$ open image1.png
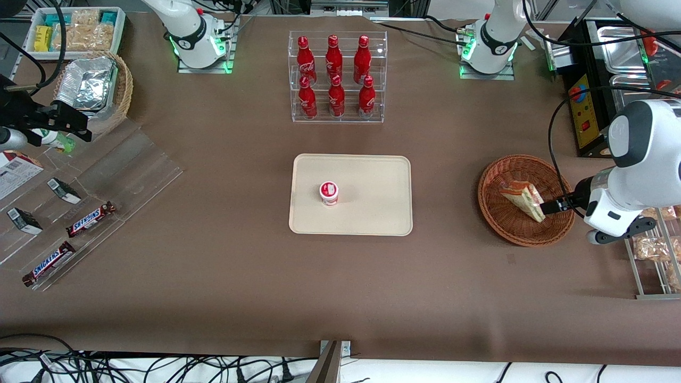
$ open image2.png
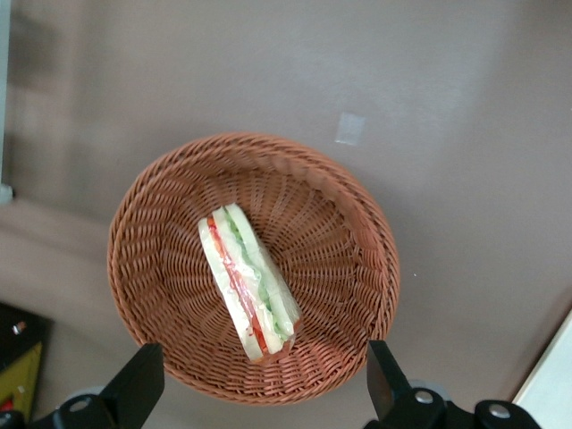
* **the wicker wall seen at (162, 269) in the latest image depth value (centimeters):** 39.8
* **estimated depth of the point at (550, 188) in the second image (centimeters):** 35.7
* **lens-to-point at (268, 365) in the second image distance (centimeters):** 40.7
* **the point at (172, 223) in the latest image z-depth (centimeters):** 38.4
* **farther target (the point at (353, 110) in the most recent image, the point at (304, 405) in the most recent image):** point at (304, 405) in the most recent image
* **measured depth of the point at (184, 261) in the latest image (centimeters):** 38.8
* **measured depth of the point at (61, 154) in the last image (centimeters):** 38.7
